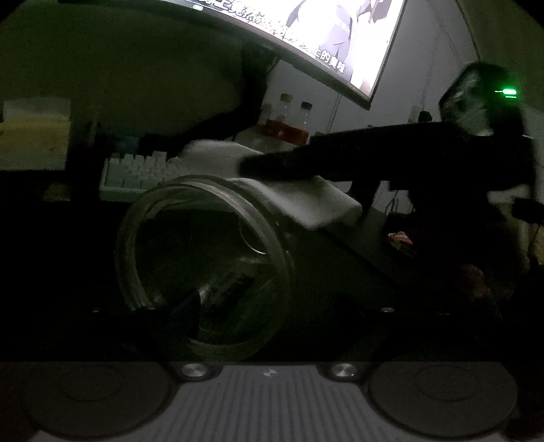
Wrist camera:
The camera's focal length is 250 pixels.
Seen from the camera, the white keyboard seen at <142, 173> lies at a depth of 31.7cm.
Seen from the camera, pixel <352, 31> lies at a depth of 36.6cm.
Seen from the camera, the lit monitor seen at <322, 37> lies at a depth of 34.7cm.
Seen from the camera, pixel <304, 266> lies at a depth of 27.3cm.
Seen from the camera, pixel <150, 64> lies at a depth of 42.1cm.
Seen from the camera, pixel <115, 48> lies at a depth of 35.6cm.
